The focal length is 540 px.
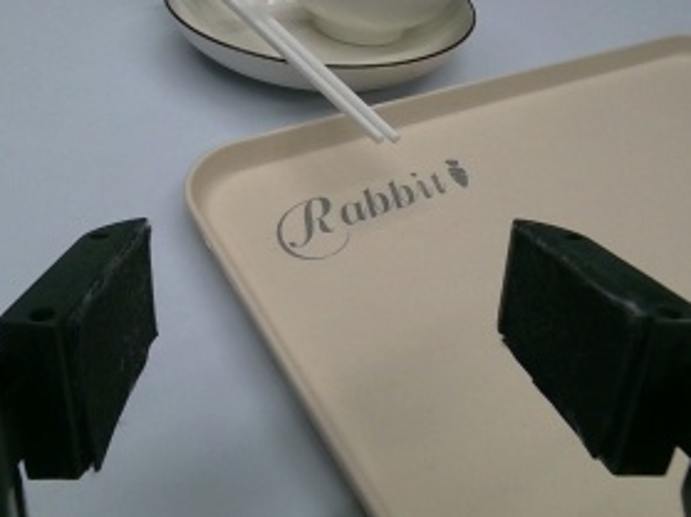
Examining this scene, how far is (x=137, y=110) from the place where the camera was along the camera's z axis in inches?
10.41

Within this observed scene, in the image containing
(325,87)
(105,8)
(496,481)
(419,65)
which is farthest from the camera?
(105,8)

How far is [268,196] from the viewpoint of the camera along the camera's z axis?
228mm

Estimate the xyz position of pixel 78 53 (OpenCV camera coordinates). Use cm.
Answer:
(-15.5, -11.9, 29.5)

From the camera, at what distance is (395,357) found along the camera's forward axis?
18.3 centimetres

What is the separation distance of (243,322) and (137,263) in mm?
98

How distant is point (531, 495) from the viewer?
15.9 centimetres

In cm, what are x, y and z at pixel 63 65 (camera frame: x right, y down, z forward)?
(-15.8, -10.8, 28.5)

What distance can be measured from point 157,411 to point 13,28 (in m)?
0.279

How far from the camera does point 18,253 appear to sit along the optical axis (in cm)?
19.0

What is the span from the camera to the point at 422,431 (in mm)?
167

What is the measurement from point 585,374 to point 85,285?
0.074m

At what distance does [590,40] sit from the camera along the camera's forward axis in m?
0.391

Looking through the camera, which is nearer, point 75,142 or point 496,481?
point 496,481

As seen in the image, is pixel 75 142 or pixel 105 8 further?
pixel 105 8

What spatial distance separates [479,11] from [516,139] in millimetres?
170

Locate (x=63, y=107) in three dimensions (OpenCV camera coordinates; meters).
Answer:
(-0.142, -0.076, 0.257)

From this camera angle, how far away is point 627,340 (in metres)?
0.075

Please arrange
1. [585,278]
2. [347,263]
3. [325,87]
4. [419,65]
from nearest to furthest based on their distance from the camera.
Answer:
[585,278]
[347,263]
[325,87]
[419,65]

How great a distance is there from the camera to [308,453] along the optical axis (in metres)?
0.158

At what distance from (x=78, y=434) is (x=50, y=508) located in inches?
3.47

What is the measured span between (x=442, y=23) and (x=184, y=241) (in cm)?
22.3

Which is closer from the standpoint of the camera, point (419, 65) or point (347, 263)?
point (347, 263)
